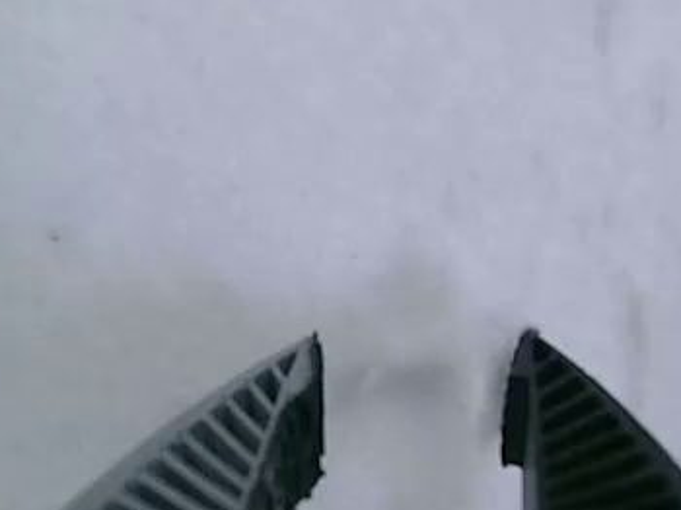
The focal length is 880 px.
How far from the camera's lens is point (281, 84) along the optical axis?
0.443 feet

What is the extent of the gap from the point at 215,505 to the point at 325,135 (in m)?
0.061

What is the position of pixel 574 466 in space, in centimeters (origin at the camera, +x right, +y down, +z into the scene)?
(2.7, 2.4, 10.1)

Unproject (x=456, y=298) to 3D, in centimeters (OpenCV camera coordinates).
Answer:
(1.8, 0.7, 13.5)

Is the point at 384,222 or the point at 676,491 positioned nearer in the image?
the point at 676,491

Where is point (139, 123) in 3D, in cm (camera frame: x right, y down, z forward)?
(-3.1, -2.1, 13.8)

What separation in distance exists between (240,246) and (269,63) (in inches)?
1.13

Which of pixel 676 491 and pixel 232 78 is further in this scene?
pixel 232 78

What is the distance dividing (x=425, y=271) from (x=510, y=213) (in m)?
0.016

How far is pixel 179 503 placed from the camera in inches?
3.74

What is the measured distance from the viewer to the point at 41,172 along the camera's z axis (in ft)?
0.457

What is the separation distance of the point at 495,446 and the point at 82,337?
0.066 m

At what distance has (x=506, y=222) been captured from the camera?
133mm

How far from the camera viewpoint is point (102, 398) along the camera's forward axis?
0.462 feet

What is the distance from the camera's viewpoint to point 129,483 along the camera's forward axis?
9.7 cm

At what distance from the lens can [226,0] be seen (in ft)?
0.443

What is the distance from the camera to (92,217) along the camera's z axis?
0.139 metres

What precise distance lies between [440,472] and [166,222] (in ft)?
0.188

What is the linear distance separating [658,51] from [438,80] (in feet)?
0.109

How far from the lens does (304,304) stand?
137mm

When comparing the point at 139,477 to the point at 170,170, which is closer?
the point at 139,477
